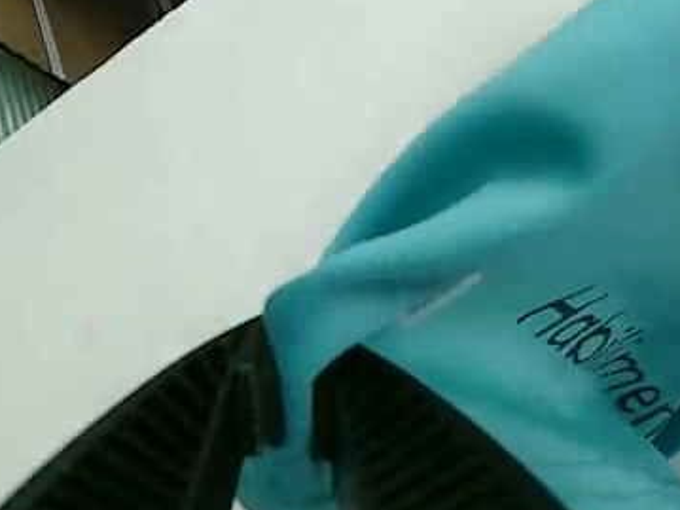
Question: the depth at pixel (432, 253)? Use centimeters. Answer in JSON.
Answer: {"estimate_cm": 12.5}

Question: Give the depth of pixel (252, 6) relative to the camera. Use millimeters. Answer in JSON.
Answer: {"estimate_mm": 505}

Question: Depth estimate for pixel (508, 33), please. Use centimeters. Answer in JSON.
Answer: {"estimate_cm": 42.0}

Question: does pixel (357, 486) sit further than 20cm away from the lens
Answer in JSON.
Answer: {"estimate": false}

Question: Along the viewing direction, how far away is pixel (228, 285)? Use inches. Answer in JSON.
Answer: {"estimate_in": 17.9}

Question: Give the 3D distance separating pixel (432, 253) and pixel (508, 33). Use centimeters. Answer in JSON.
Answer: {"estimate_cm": 32.2}

